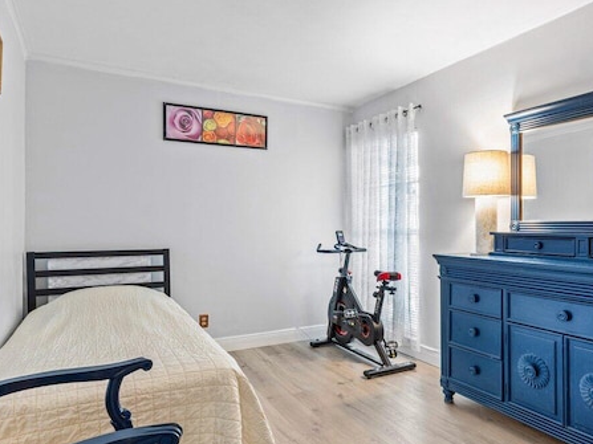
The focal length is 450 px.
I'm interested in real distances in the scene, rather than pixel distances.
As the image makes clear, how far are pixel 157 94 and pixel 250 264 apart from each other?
5.69 feet

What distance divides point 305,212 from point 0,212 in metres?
2.72

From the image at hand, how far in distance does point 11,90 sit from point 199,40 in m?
1.21

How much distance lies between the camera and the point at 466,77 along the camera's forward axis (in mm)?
3382

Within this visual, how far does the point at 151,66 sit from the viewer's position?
12.5 feet

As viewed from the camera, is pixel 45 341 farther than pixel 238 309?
No

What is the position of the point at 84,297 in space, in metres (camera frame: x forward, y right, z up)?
(3.28, -1.49, -0.54)

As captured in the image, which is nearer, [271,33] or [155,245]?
[271,33]

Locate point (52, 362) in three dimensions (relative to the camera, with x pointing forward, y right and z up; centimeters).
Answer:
(213, -111, -65)

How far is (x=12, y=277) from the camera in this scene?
3.04 metres

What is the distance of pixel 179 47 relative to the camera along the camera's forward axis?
3360 mm

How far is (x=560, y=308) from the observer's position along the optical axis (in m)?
2.22

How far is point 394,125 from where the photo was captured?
409cm

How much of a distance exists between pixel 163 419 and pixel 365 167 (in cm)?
320

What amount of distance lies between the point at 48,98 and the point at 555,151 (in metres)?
3.71

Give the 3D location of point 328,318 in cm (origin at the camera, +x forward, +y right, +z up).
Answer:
(449, 33, -98)

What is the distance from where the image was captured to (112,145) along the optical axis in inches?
152

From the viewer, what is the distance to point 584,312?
2.10 metres

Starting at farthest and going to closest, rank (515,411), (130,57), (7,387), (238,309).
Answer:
(238,309), (130,57), (515,411), (7,387)

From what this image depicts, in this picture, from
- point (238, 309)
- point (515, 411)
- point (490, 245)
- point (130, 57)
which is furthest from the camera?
point (238, 309)

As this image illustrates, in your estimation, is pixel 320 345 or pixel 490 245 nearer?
pixel 490 245

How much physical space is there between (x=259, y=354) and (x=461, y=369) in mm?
1937

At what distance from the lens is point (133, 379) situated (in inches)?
74.3
